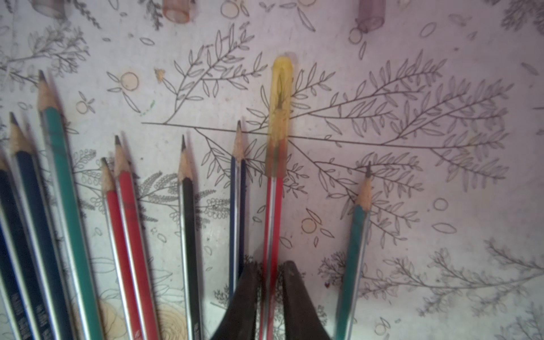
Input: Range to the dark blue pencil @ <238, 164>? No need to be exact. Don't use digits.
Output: Nine centimetres.
